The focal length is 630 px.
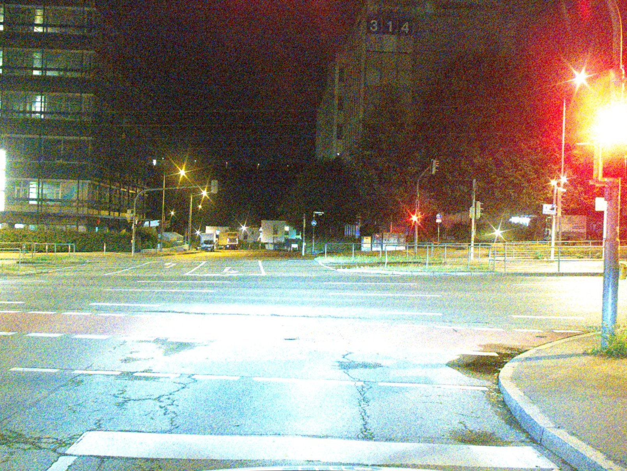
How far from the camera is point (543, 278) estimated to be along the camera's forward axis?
21789 mm

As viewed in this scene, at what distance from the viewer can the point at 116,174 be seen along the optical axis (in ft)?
221

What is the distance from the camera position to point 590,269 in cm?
2547

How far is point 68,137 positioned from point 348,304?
166 feet

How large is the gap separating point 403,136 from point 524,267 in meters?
26.8

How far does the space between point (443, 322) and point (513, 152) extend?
42902 millimetres

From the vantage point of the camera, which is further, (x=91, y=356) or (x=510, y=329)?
(x=510, y=329)

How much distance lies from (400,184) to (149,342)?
149ft

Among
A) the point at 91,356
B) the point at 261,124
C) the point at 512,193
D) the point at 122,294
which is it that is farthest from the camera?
the point at 512,193

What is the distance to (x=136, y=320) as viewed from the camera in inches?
442

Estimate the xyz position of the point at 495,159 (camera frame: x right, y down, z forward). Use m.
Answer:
(14.99, -5.96, 52.49)

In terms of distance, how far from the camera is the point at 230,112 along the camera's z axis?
27546 mm

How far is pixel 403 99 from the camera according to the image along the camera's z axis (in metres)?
63.8

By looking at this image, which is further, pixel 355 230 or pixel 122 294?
pixel 355 230

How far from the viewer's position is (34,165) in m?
58.4

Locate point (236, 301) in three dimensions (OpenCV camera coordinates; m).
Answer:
(-1.80, 1.46, 14.75)

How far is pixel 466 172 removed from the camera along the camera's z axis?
5353 cm

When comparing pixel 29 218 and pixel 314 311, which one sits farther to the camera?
pixel 29 218

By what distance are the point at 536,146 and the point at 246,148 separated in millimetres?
28548

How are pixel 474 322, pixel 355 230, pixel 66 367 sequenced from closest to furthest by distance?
pixel 66 367, pixel 474 322, pixel 355 230

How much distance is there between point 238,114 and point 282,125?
3747 millimetres

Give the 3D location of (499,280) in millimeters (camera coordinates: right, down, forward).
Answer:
(6113, 1416, 20912)

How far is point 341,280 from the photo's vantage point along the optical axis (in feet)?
68.8
